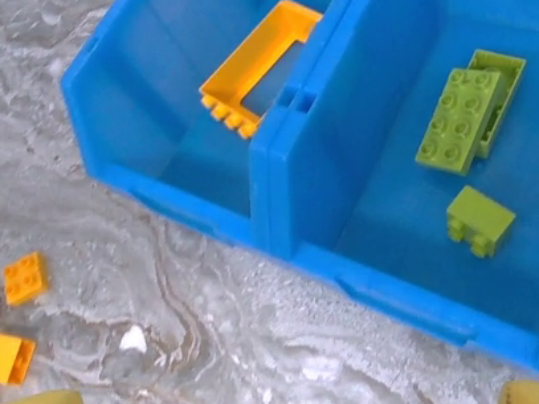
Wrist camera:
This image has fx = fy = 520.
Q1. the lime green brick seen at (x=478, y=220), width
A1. 33 millimetres

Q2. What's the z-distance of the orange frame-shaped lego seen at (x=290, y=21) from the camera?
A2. 393 millimetres

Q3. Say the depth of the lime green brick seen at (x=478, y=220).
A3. 281 millimetres

